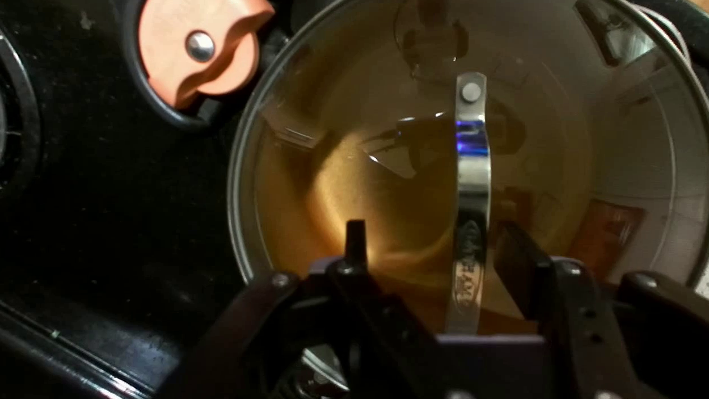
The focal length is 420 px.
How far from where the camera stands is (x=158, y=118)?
35.5 centimetres

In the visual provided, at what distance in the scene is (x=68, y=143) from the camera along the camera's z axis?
0.372 m

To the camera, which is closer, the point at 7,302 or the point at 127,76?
the point at 127,76

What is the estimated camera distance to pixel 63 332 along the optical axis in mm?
433

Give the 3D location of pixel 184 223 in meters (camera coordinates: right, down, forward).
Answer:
(-0.155, 0.022, 0.381)

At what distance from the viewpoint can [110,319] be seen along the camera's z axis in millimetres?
422

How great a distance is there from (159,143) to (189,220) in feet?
0.239

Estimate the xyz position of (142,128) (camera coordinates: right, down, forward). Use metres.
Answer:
(-0.183, -0.061, 0.359)

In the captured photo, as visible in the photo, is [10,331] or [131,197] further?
[10,331]

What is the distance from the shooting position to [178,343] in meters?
0.420

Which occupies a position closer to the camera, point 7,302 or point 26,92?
point 26,92

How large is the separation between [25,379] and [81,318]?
0.313 feet

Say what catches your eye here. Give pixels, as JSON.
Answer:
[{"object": "arched metal handle", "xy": [472, 169]}]

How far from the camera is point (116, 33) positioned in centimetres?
33.9

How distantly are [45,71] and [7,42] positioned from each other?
36 millimetres

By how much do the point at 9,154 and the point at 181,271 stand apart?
0.183 m

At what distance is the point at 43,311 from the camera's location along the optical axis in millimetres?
429

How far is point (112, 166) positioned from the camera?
373 millimetres
